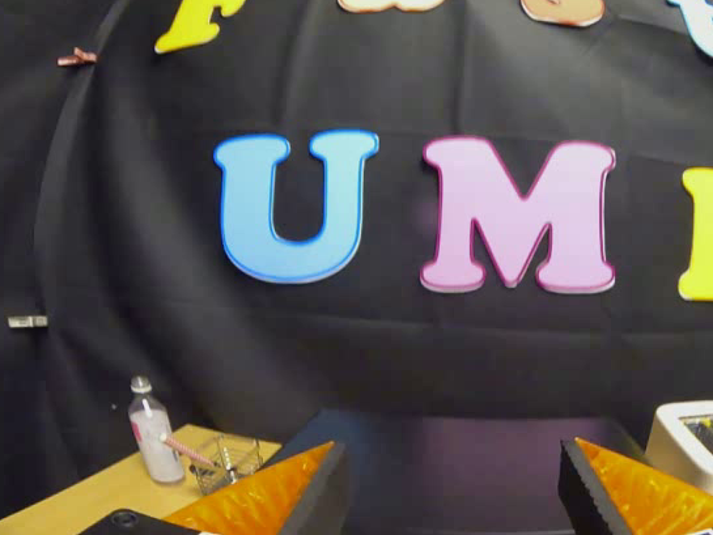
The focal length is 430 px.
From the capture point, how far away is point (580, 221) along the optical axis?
2.261 ft

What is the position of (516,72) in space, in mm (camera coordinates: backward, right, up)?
(-728, 294, 451)

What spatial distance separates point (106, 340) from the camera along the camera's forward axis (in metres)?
0.829

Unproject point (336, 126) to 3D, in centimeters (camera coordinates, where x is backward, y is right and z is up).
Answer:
(-78.5, -4.8, 30.8)

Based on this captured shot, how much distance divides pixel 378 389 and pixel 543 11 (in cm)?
97.9

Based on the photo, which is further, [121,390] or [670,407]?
[121,390]

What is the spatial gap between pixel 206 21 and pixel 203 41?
7.9 centimetres

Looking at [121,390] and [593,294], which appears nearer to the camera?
[593,294]

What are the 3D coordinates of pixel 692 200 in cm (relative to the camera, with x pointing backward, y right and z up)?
(-64.7, 65.2, 16.0)

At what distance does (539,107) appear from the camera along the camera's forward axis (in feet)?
2.353

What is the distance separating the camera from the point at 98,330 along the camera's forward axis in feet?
2.714

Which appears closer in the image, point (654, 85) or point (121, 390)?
point (654, 85)

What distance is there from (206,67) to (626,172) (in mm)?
941

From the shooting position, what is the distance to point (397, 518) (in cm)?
23.9

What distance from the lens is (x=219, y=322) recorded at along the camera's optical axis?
80.5 centimetres

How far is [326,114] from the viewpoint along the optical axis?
2.593ft

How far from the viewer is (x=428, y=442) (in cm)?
35.8

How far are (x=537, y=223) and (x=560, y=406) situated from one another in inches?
15.35

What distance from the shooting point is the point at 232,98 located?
82.8 cm

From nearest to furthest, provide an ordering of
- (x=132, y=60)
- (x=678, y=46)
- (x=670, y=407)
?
(x=670, y=407) → (x=678, y=46) → (x=132, y=60)

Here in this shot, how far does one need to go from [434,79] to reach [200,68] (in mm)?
540

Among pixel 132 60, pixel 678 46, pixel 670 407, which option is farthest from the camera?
pixel 132 60

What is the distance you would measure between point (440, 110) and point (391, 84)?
118mm
